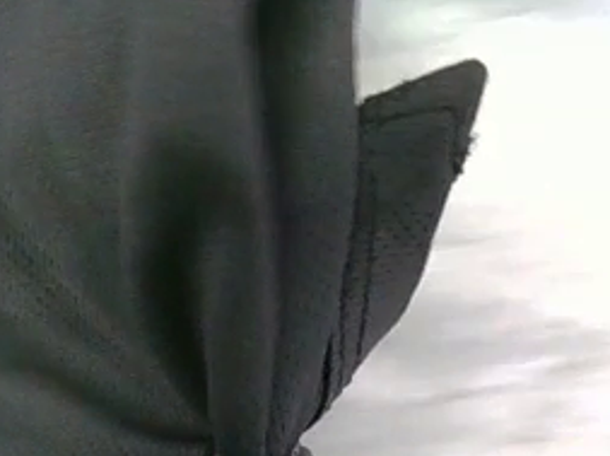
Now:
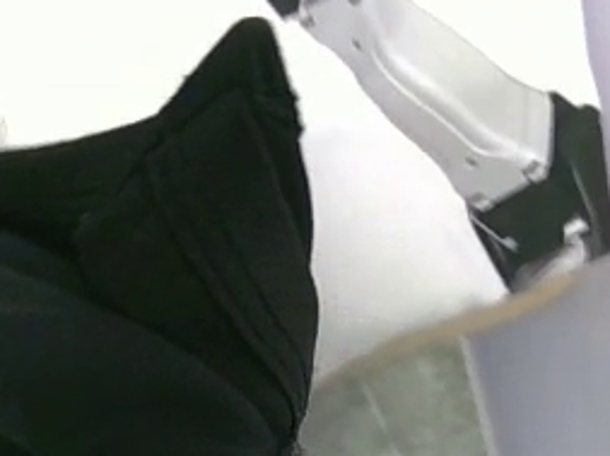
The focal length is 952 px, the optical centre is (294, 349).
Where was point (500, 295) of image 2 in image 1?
out of view
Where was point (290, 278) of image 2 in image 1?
moved
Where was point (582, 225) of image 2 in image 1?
out of view
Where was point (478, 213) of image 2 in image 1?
out of view
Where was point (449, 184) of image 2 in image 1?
out of view
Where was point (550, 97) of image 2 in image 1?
out of view
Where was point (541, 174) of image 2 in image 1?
out of view
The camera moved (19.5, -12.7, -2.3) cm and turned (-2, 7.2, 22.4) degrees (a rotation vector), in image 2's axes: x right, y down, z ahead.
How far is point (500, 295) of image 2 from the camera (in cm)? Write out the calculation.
Match in image 1: out of view, so can't triangulate
Depth: about 32.6 cm
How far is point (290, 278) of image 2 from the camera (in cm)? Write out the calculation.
Match in image 1: it moved, so can't triangulate
Depth: about 15.3 cm
